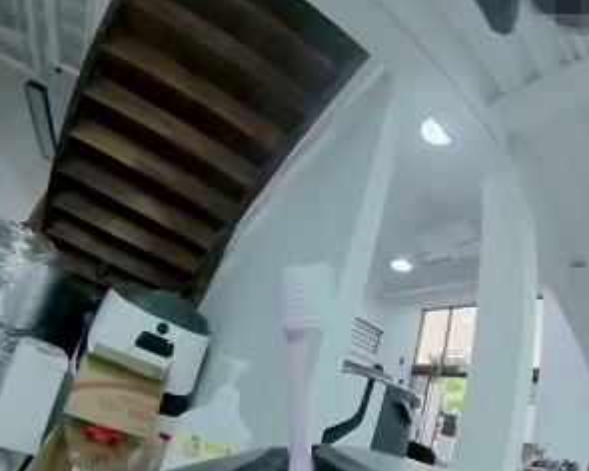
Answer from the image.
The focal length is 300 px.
Quick one: depth of pixel <80, 248>? [cm] No need to be exact.

203

Along the viewing direction, how far away is pixel <506, 406>? [cm] No need to be exact.

93

Say the depth of pixel <46, 166>. [cm] No need to be exact.

300

Need depth of pixel <532, 428> from the camera. [cm] No need to be exact.

411

